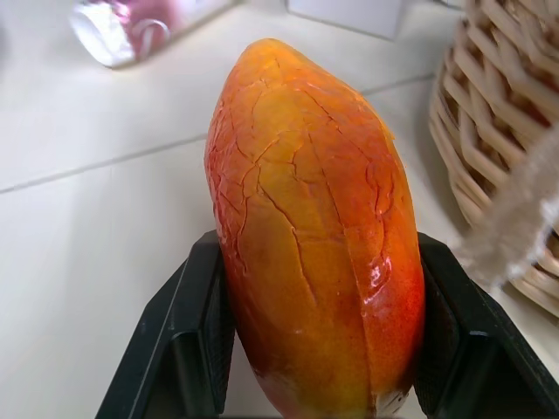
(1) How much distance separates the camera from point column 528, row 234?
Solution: 6.7 centimetres
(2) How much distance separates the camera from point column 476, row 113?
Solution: 10.5 centimetres
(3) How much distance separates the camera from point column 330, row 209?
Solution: 6.1 centimetres
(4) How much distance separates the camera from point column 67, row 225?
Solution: 13.0 centimetres
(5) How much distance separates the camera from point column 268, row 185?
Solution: 6.5 centimetres
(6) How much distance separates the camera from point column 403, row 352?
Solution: 6.1 centimetres
